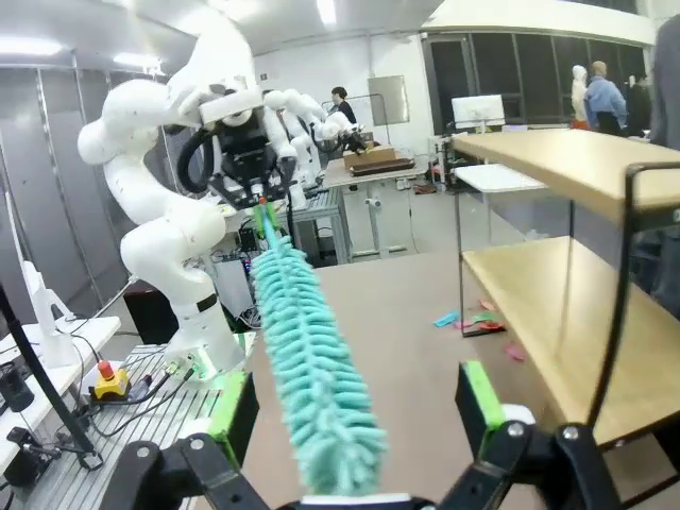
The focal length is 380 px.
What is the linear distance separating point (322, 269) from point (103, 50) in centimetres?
405.0

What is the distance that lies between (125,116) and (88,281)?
3972 mm

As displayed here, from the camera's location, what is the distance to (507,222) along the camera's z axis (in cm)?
361.0

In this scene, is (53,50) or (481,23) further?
(481,23)

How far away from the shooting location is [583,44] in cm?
489.0

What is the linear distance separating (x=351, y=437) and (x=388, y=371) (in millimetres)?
366

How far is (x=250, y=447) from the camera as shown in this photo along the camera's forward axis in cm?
48.3

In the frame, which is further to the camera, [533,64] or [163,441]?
[533,64]

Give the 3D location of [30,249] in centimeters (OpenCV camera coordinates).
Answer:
(-296.4, -14.3, 278.9)

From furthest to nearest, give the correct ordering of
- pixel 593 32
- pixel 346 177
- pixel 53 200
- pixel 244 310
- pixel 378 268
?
pixel 593 32
pixel 53 200
pixel 244 310
pixel 346 177
pixel 378 268

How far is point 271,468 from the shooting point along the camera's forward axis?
17.56 inches

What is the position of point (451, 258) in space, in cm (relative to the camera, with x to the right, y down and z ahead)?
(28.6, -1.4, 96.7)

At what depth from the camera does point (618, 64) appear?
4.877 metres

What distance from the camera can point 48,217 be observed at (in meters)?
3.056

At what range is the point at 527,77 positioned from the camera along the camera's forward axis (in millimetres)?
5594

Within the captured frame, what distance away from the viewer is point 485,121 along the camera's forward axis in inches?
195.91

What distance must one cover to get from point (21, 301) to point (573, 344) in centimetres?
389.9

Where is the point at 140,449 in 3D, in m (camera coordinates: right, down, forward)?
(-0.056, 0.052, 0.088)

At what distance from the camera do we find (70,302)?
3.364 m

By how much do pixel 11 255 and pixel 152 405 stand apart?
310.3 cm

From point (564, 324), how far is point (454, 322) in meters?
0.336

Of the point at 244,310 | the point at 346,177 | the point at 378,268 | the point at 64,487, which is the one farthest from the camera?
the point at 244,310

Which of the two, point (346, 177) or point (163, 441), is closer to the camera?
point (163, 441)
